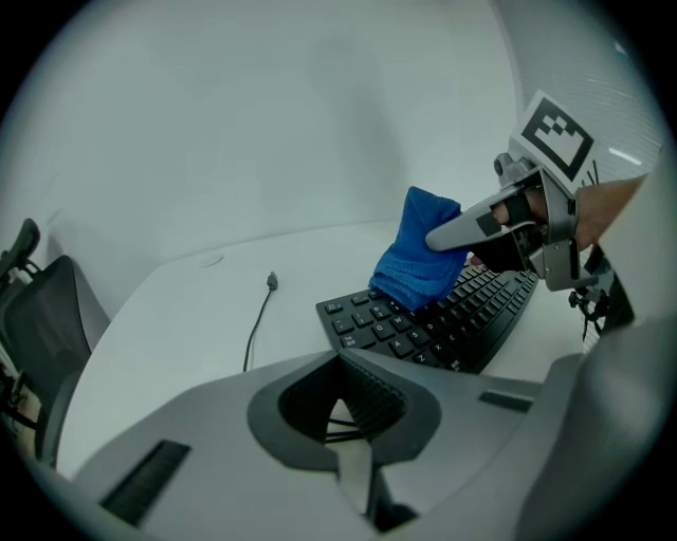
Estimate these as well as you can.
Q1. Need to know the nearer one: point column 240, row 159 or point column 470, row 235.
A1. Point column 470, row 235.

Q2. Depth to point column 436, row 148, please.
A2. Around 0.481 meters.

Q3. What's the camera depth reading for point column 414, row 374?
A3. Around 0.064 meters.

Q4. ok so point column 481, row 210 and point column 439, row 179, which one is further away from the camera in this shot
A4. Point column 439, row 179.

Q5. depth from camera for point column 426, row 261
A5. Around 0.150 meters.

